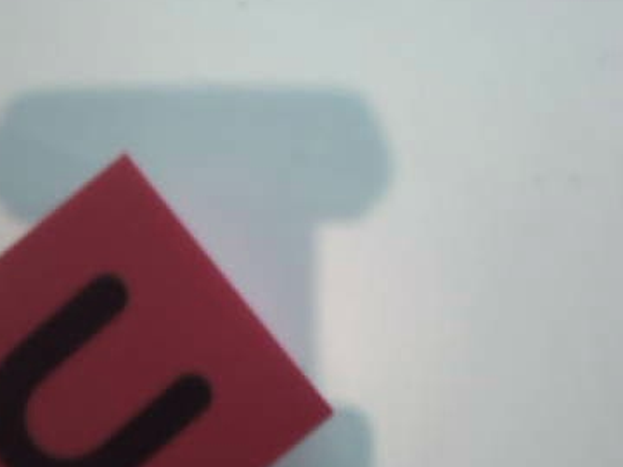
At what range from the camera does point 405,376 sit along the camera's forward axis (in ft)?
0.567

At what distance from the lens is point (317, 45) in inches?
6.97

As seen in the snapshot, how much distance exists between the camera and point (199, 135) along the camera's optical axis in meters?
0.173

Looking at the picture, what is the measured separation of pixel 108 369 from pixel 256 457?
1.04 inches

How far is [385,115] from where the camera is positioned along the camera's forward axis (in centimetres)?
17.7

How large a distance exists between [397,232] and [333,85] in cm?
3.5

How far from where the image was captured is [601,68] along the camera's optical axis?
18.3 centimetres

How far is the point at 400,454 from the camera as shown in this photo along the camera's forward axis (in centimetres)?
17.1

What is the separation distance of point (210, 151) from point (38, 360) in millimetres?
72

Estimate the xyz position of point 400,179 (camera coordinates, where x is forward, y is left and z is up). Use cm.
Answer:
(17.7, -1.9, 1.2)

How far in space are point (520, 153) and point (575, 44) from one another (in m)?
0.026

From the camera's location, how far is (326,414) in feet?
0.393

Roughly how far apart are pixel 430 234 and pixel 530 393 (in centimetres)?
4.1

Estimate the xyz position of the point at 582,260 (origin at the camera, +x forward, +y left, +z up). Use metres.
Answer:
(0.179, -0.059, -0.006)

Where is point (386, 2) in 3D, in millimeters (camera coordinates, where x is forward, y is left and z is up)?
(179, -16, 50)

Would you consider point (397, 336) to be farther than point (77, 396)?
Yes

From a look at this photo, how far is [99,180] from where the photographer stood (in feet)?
0.387

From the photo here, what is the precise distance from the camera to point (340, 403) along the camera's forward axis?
0.171 m

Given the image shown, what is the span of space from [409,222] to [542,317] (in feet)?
0.117

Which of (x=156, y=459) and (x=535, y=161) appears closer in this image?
(x=156, y=459)

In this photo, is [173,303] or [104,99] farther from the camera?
[104,99]
